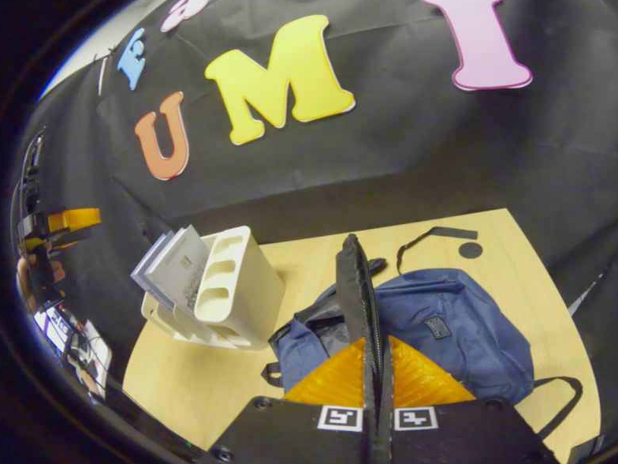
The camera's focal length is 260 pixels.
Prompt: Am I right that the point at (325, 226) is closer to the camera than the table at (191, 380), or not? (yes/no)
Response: no

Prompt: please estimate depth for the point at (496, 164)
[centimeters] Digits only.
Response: 46.0

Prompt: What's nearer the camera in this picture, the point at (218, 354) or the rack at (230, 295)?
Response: rack at (230, 295)

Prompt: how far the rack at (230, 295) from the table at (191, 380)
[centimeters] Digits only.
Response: 33.4

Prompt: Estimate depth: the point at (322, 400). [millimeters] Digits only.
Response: 78

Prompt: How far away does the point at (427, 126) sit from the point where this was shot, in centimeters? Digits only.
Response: 46.9

